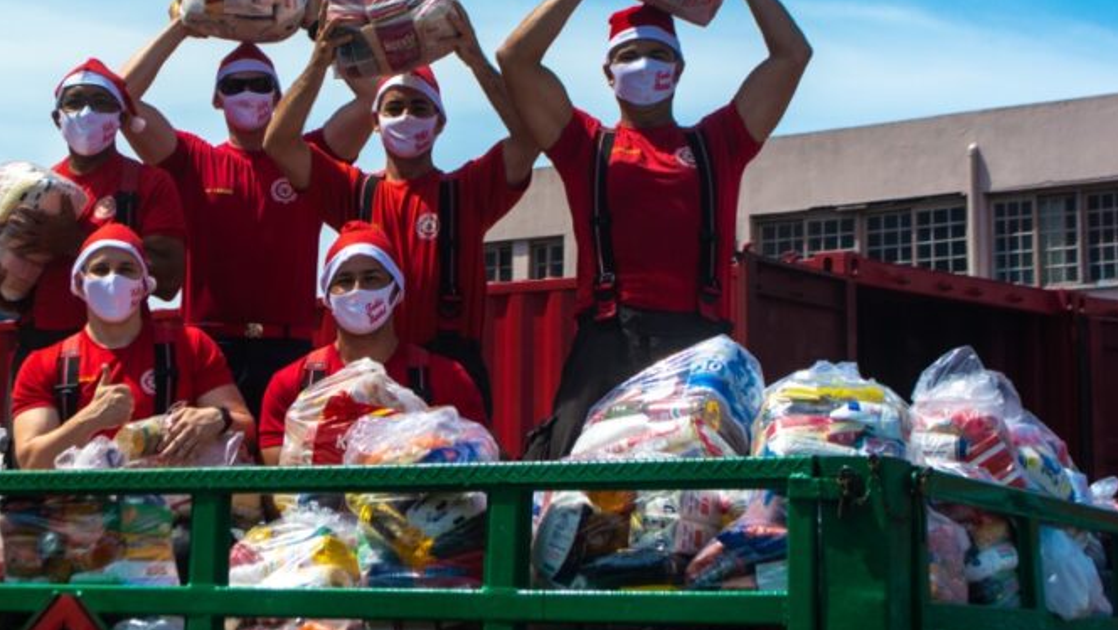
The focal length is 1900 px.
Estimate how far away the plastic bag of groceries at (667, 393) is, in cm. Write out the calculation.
Opposite edges: (589, 411), (760, 409)
True size ≈ 33.4 cm
Apparent size = √((760 − 589)² + (411 − 409)²) = 171 px
Distance = focal length × true size / apparent size = 1900 × 33.4 / 171 = 371.1 cm
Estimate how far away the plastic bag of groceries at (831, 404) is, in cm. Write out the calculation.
Opposite edges: (758, 415), (909, 416)
True size ≈ 28.1 cm
Apparent size = √((909 − 758)² + (416 − 415)²) = 151 px
Distance = focal length × true size / apparent size = 1900 × 28.1 / 151 = 353.6 cm
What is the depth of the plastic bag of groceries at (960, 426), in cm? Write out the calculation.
Opposite edges: (968, 346), (968, 477)
True size ≈ 26.0 cm
Apparent size = 477 − 346 = 131 px
Distance = focal length × true size / apparent size = 1900 × 26.0 / 131 = 377.1 cm
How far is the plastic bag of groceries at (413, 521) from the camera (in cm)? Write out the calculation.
Opposite edges: (426, 409), (426, 588)
True size ≈ 31.7 cm
Apparent size = 588 − 409 = 179 px
Distance = focal length × true size / apparent size = 1900 × 31.7 / 179 = 336.5 cm
